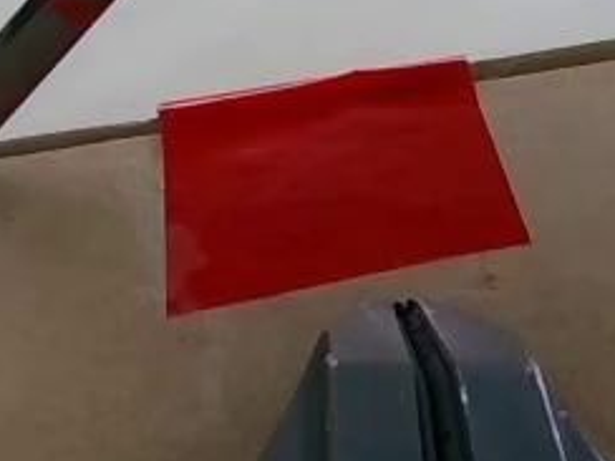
- How wide does the tape at x=331, y=182 measure? Give it in mm.
= 44
- Estimate depth: the tape at x=331, y=182. Give it in mm.
= 129
